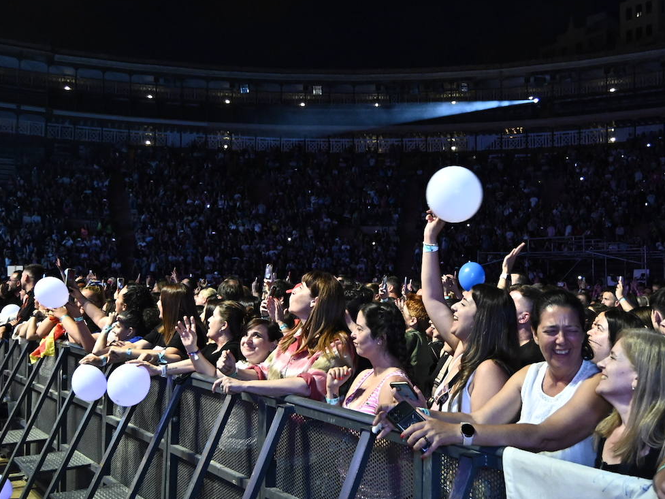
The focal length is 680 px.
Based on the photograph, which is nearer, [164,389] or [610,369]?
[610,369]

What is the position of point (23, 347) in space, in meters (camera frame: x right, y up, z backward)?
(-3.30, -1.05, -7.37)

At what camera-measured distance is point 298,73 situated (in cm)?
3669

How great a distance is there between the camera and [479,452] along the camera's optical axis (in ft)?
7.38

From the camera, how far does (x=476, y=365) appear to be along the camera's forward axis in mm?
3183

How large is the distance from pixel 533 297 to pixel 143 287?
11.3 ft

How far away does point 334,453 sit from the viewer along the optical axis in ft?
9.92

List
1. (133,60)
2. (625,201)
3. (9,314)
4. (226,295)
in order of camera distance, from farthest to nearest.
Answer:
(133,60)
(625,201)
(9,314)
(226,295)

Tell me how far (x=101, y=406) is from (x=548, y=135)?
30.2 m

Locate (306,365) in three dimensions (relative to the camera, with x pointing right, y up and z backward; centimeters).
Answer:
(-14, -64, -376)

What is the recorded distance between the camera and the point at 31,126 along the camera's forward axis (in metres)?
33.2

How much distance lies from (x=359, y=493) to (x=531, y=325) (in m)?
1.25

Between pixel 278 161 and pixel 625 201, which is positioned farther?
pixel 278 161

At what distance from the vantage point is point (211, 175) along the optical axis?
31.7 m

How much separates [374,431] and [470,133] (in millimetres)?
32622

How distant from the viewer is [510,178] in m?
29.5

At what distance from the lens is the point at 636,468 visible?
2244 mm

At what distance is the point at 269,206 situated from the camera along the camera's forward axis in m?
30.6

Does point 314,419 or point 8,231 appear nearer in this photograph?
point 314,419

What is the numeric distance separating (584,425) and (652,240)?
21.8 metres

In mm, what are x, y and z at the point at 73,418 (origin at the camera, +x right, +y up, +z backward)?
(-2395, -1562, -6366)

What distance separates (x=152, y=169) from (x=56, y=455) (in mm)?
26719

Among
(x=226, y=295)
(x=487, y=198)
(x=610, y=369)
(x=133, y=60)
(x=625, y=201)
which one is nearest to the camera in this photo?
(x=610, y=369)
